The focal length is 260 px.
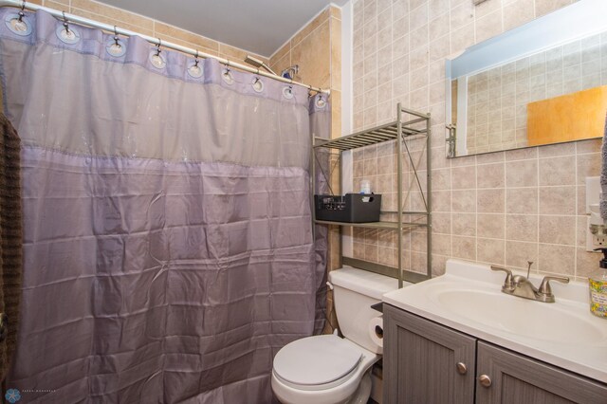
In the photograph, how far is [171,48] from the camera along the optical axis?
1.22 metres

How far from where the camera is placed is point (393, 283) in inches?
51.4

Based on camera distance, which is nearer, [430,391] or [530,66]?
[430,391]

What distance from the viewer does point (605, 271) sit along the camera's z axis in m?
0.79

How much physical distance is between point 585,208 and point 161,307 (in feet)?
5.48

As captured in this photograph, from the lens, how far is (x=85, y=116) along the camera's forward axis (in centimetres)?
104

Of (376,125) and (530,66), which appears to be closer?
(530,66)

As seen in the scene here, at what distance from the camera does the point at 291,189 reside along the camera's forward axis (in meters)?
1.49

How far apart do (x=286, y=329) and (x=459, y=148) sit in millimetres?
1271

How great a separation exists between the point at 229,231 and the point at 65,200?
0.65 metres

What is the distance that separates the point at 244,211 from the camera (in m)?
1.37

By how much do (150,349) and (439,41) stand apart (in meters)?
1.93

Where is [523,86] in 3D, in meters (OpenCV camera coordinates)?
(0.83, -0.43, 0.97)

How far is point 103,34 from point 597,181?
1.88 metres

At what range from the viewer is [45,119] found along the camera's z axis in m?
0.96

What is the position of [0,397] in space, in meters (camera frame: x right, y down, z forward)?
(-0.93, 0.60, 0.79)

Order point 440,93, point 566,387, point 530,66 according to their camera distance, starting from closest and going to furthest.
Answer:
point 566,387 < point 530,66 < point 440,93

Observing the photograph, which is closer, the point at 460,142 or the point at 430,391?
the point at 430,391

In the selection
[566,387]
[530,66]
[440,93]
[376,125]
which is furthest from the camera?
[376,125]

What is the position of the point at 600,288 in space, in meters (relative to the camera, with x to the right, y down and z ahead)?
(0.85, 0.25, 0.74)

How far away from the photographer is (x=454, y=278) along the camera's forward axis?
111 cm

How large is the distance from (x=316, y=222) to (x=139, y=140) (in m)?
0.99

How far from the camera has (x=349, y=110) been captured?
5.44 ft
